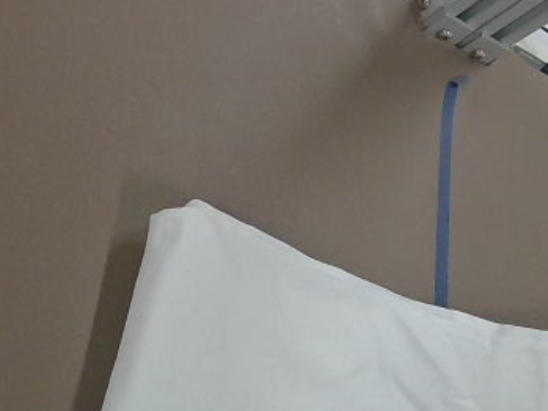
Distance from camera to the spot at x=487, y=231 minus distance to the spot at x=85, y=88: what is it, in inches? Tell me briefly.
Close to 4.9 inches.
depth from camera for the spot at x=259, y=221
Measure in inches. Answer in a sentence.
It's 15.5 inches away.
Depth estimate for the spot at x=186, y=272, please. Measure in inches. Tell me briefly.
14.0 inches.
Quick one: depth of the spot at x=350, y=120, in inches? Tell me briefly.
Roughly 17.9 inches.
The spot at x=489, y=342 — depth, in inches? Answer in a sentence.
It's 17.9 inches away.
